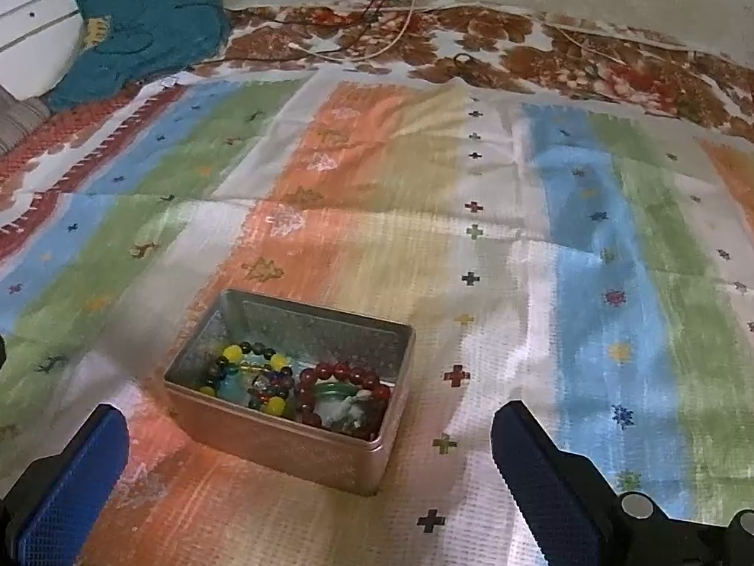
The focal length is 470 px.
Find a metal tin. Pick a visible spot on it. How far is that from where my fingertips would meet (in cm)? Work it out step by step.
Where the fingertips would meet: at (321, 414), depth ≈ 12.9 cm
Metal tin: at (341, 461), depth ≈ 25.4 cm
Ahead = object depth - fingertip depth = 25.4 - 12.9 = 12.5 cm
Right of the fingertips ≈ 1.3 cm
Down from the fingertips ≈ 6.4 cm
Distance = sqrt(ahead^2 + right^2 + down^2) = sqrt(12.5^2 + 1.3^2 + 6.4^2) = 14.1 cm
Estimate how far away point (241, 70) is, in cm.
86.4
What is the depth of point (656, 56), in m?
0.724
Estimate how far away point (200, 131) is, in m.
0.673
